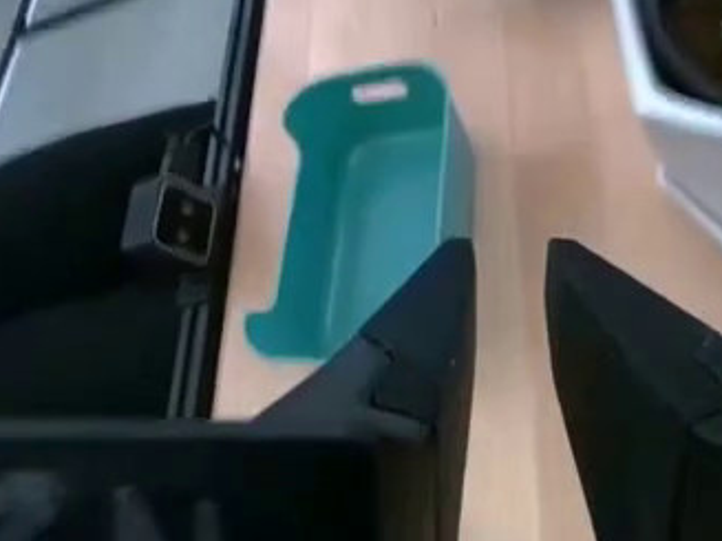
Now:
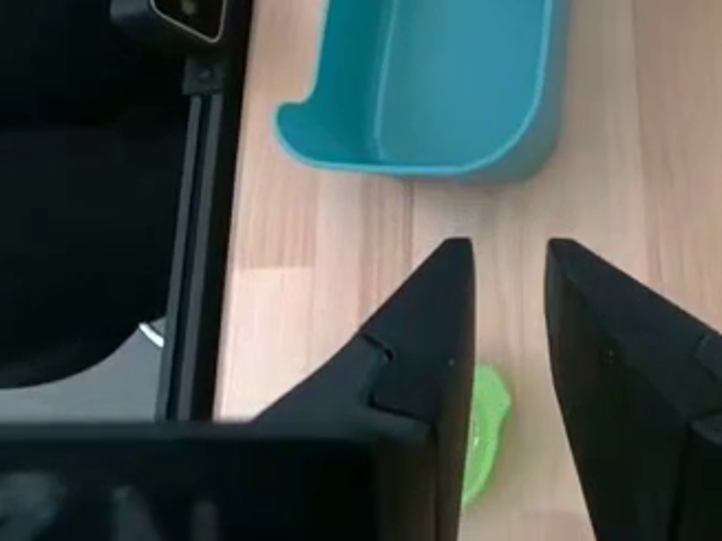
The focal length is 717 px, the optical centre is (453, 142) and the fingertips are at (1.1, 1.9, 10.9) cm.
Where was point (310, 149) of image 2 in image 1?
[273, 349]
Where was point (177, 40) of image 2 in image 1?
[174, 261]
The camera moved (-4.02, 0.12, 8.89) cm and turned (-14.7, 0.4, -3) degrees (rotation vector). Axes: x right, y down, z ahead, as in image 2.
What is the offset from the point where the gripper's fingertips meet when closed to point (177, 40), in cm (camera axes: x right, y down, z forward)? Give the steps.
In image 1: (174, 261)
Lens distortion: small, but the shift is too small to rely on once the turn is undone
Estimated depth ~ 33.1 cm
Right of the camera = (x - centre x) * depth / focal length = (177 - 453) * 33.1 / 717 = -12.7 cm
Down from the camera = (y - centre y) * depth / focal length = (40 - 142) * 33.1 / 717 = -4.7 cm
Offset = (right, down, depth) - fingertips = (-12.7, -4.7, 33.1) - (1.1, 1.9, 10.9) = (-13.8, -6.6, 22.2) cm
Between the fingers? no
